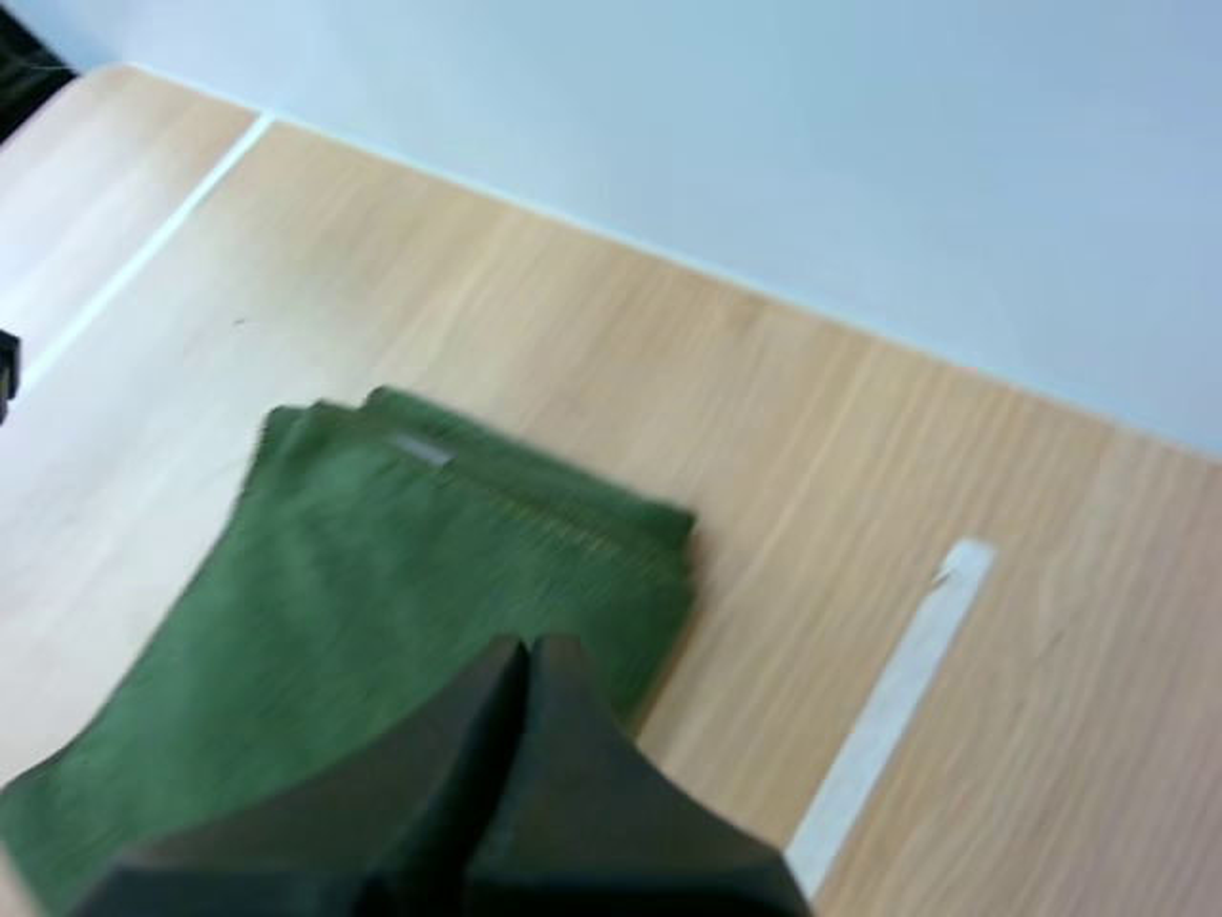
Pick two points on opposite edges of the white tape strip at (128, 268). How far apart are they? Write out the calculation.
Physical size: about 20.7 cm
Edges: (21, 389), (267, 115)
Size in the image = sqrt((267 - 21)^2 + (389 - 115)^2) = 368 px
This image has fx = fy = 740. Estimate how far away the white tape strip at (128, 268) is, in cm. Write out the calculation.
Distance from the camera = focal length * physical size / size in the image = 740 * 20.7 / 368 = 41.6 cm
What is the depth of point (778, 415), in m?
0.27
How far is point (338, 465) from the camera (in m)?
0.28
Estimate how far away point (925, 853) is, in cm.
19.9
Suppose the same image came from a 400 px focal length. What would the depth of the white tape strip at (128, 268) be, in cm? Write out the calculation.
Distance from the camera = focal length * physical size / size in the image = 400 * 20.7 / 368 = 22.5 cm
